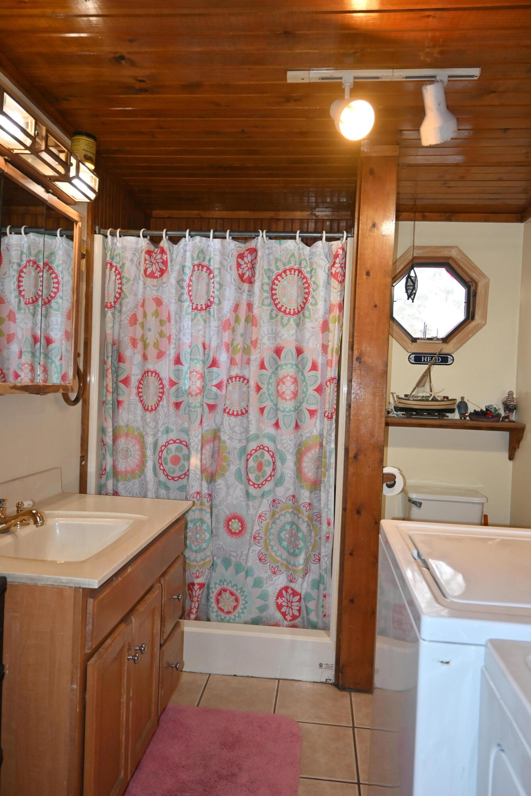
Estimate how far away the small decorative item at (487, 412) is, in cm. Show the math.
Endpoints: (468, 415), (501, 415)
Real size ≈ 18.3 cm
Size in the image = 501 - 468 = 33 px
Focal length ≈ 550 px
Distance = focal length · real size / size in the image = 550 · 18.3 / 33 = 305.0 cm
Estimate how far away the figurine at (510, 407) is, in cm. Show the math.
Endpoints: (509, 390), (509, 421)
Real size ≈ 17.1 cm
Size in the image = 421 - 390 = 31 px
Distance = focal length · real size / size in the image = 550 · 17.1 / 31 = 303.4 cm
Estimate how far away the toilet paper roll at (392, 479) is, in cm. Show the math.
Endpoints: (392, 466), (392, 495)
Real size ≈ 13.3 cm
Size in the image = 495 - 466 = 29 px
Distance = focal length · real size / size in the image = 550 · 13.3 / 29 = 252.2 cm
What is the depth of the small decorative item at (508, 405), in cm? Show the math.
Endpoints: (509, 390), (510, 421)
Real size ≈ 17.2 cm
Size in the image = √((510 - 509)² + (421 - 390)²) = 31 px
Distance = focal length · real size / size in the image = 550 · 17.2 / 31 = 305.2 cm
